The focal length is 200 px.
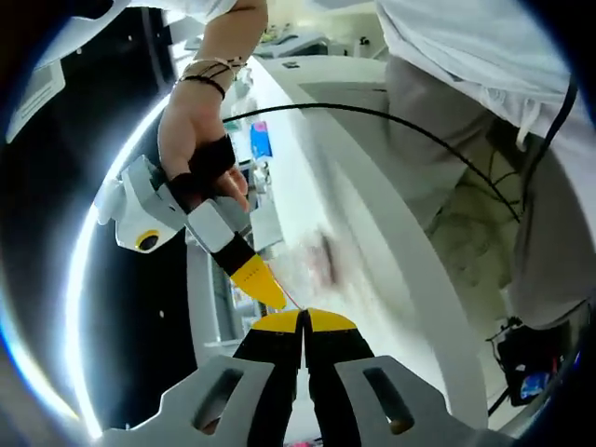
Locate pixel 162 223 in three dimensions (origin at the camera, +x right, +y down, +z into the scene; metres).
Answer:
(-0.099, 0.000, 0.116)

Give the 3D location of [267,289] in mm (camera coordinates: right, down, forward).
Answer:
(-25, 48, 137)

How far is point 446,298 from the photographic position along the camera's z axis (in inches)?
3.21

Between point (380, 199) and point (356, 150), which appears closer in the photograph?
point (380, 199)

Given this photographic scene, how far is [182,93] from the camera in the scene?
0.381 ft

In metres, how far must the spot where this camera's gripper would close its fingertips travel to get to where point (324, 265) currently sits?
0.11

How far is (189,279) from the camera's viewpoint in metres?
2.95

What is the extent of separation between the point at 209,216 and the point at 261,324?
76mm

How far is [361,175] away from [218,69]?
6.31 inches

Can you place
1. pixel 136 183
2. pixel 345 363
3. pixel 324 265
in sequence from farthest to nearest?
pixel 324 265, pixel 136 183, pixel 345 363

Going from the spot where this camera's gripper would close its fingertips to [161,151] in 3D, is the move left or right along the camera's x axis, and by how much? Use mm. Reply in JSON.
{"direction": "left", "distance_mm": 106}

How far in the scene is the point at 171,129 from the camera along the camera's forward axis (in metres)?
0.12

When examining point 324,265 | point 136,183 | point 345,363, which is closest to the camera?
point 345,363

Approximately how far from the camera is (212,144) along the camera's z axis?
0.489 ft

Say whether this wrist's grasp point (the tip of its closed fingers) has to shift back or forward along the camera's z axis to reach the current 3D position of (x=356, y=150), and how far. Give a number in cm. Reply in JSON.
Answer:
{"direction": "forward", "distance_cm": 2.5}

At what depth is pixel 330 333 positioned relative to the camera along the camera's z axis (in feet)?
0.27

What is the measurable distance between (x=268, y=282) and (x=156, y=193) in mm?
101

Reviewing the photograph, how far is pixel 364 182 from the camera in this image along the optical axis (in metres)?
0.13

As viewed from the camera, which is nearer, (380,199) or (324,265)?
(380,199)

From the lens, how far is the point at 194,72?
11.8 centimetres

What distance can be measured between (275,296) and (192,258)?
3.68m

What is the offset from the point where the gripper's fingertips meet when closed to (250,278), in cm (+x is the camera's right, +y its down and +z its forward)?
(-3.4, -1.0, 1.0)

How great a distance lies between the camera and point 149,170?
105 millimetres

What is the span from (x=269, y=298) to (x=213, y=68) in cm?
20.5

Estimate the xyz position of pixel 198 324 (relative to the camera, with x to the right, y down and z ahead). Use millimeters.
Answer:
(-1645, 1626, 2549)

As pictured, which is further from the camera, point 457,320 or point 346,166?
point 346,166

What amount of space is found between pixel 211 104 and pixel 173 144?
0.05 meters
